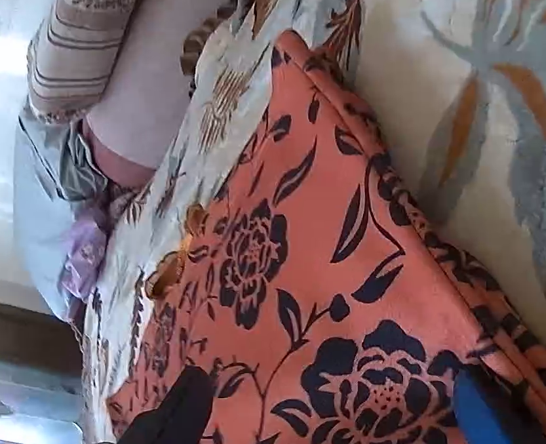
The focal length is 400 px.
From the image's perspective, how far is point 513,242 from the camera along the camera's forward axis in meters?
0.111

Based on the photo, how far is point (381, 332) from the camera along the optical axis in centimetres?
12.7

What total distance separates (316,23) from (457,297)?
279mm

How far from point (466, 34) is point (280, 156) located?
124 millimetres

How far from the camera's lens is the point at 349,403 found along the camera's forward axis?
0.132 meters

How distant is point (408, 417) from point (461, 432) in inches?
0.80

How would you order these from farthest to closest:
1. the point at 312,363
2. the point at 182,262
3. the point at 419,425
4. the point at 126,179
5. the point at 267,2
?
the point at 126,179
the point at 267,2
the point at 182,262
the point at 312,363
the point at 419,425

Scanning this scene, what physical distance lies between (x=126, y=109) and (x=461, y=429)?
2.439 feet

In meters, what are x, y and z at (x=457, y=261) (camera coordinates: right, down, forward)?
(0.057, 0.012, 0.115)

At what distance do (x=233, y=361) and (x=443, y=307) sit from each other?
134 millimetres

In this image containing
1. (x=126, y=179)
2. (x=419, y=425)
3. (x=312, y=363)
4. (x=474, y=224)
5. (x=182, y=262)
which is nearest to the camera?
(x=419, y=425)

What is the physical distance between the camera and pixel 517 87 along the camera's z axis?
12.1cm

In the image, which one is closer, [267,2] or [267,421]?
[267,421]

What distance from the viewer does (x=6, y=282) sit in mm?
1315

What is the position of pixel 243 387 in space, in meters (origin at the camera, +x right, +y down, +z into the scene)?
(-0.016, 0.081, 0.188)

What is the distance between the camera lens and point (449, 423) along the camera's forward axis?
0.097 metres

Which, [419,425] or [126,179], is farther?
[126,179]

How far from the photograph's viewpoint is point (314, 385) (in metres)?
0.148

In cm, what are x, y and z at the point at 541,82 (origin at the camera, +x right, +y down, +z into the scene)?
(9.0, -5.1, 11.1)

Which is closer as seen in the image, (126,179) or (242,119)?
(242,119)

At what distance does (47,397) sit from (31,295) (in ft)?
1.335

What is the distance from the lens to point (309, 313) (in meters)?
0.165

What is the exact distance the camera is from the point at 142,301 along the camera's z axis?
54.9 centimetres
